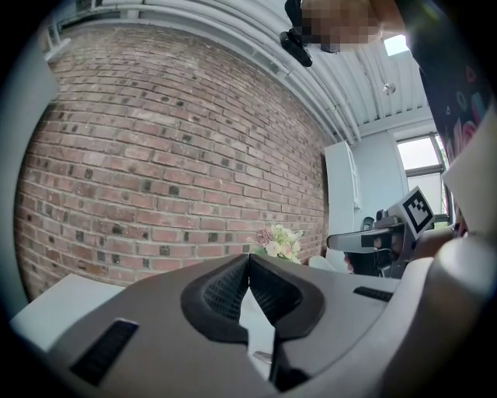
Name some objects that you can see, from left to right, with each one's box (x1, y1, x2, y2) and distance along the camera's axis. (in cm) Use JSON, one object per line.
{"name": "flower bouquet", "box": [250, 224, 303, 264], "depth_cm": 32.3}
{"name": "white chair", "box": [308, 249, 349, 274], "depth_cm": 93.3}
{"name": "white cabinet", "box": [325, 141, 361, 271], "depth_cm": 101.0}

